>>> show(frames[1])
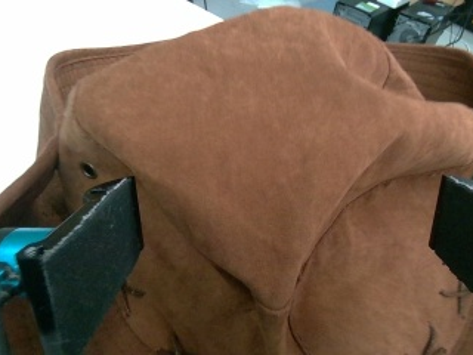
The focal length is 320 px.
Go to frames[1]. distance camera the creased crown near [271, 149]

3.3 inches

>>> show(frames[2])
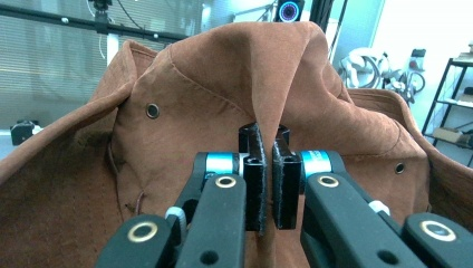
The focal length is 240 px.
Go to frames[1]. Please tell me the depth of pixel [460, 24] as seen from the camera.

85.3 inches

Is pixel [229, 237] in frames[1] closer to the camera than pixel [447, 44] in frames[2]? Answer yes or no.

yes

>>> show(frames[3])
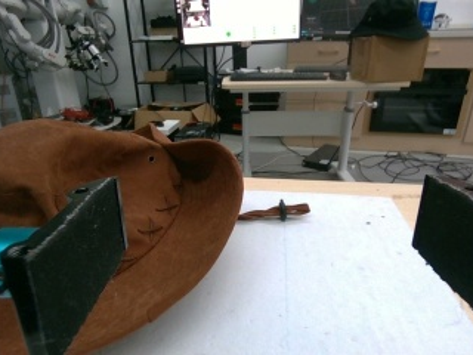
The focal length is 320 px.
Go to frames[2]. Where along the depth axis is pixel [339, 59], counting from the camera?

114.2 inches

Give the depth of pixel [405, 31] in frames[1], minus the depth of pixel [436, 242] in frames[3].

48.3 inches

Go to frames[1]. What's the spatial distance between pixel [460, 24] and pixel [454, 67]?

103.4 inches

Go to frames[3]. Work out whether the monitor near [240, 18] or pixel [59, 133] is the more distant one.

the monitor near [240, 18]

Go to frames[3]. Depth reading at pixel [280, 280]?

9.9 inches

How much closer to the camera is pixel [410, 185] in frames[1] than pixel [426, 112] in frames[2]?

108.3 inches

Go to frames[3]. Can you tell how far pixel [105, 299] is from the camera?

8.8 inches

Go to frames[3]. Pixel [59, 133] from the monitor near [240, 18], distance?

61.9 inches

